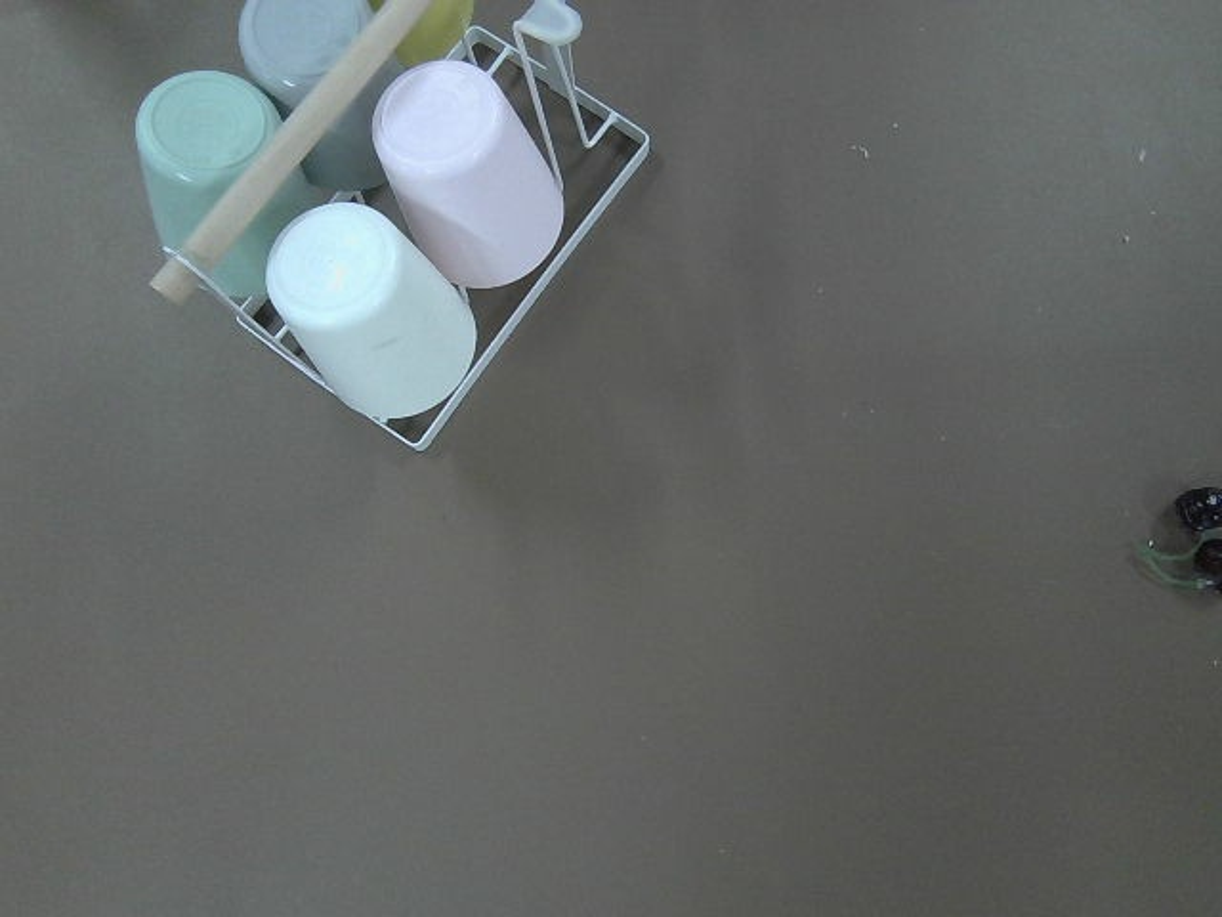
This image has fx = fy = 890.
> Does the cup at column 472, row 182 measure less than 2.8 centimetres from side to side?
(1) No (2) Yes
1
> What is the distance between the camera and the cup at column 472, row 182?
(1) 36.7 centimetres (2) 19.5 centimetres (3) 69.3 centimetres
1
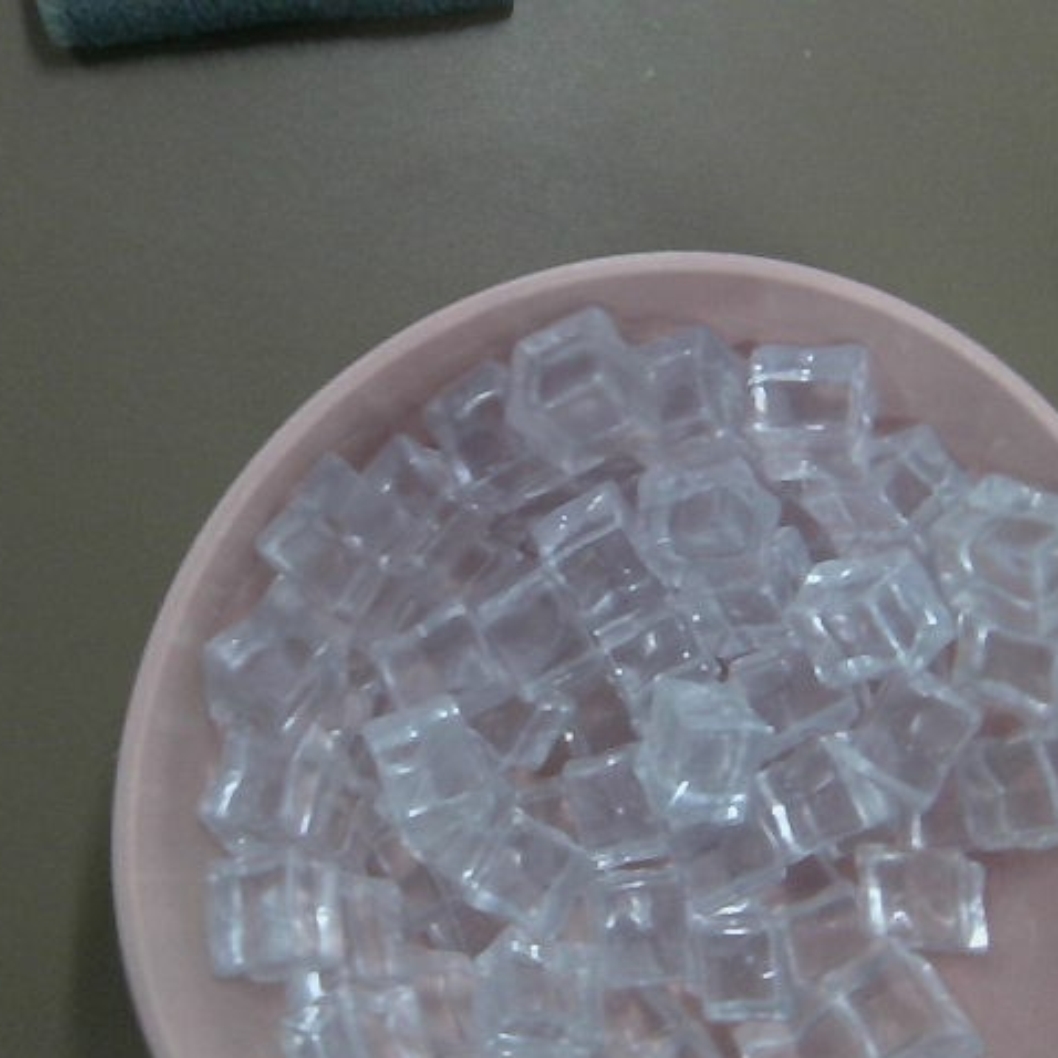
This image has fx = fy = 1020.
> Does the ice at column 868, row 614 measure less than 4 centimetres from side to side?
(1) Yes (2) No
1
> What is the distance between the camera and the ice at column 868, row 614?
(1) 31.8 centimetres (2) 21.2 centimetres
2
